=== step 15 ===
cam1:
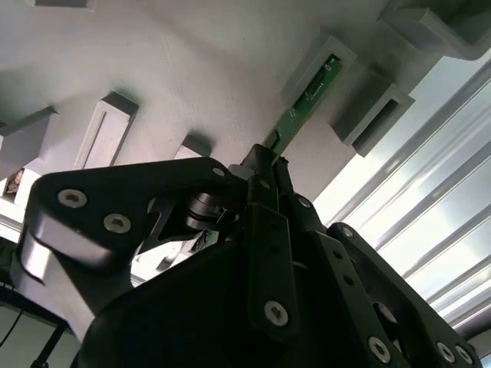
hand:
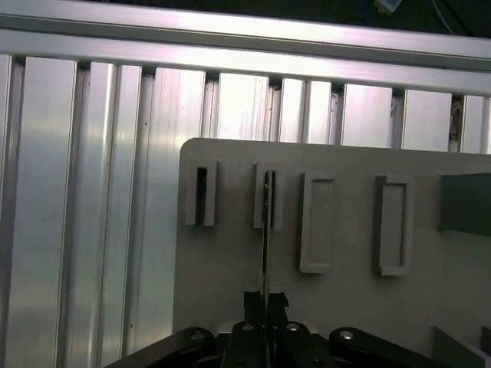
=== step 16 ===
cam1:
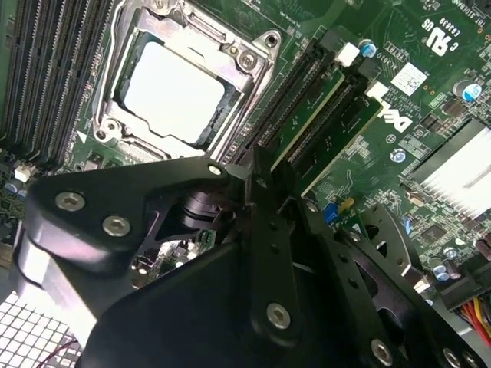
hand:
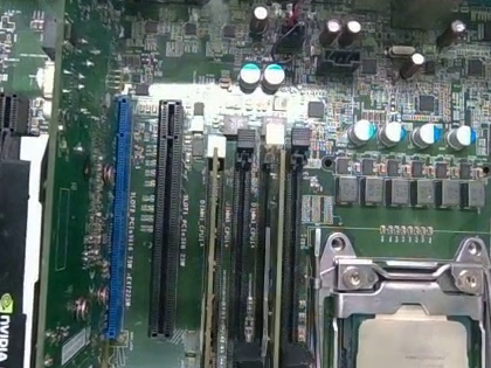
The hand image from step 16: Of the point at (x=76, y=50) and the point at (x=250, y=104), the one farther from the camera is the point at (x=250, y=104).
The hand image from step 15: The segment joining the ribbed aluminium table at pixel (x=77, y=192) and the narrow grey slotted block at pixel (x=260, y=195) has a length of 11cm.
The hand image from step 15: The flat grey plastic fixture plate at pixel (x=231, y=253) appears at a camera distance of 18cm.
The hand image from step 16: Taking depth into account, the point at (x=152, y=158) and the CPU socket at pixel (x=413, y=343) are 12cm apart.
